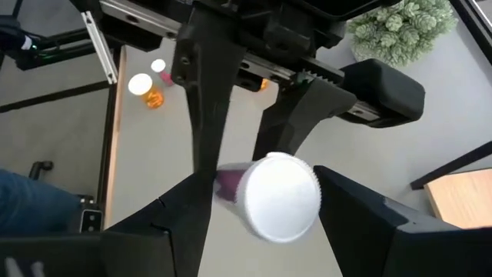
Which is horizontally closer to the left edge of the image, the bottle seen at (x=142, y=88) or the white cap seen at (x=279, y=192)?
the bottle

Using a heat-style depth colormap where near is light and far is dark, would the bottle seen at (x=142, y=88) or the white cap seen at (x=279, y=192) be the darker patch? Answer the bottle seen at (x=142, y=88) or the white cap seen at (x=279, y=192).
the bottle

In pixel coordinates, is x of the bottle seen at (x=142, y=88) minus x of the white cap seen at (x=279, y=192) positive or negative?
negative

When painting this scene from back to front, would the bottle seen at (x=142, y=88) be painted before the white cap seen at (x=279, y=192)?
yes

